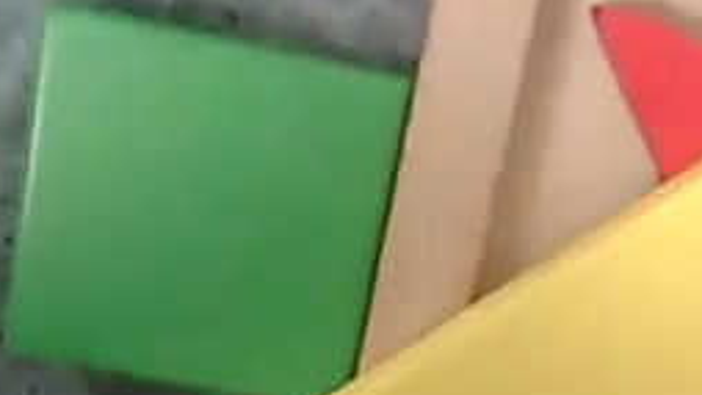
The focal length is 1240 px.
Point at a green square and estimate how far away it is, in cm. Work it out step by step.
Location: (211, 175)
Opposite edges: (28, 176), (377, 245)
Size in the image = √((377 − 28)² + (245 − 176)²) = 356 px
Actual size ≈ 3.5 cm
Depth = focal length × actual size / size in the image = 1240 × 3.5 / 356 = 12.2 cm
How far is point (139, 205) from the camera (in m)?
0.12
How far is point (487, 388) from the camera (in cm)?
12.1
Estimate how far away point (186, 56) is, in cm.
11.9
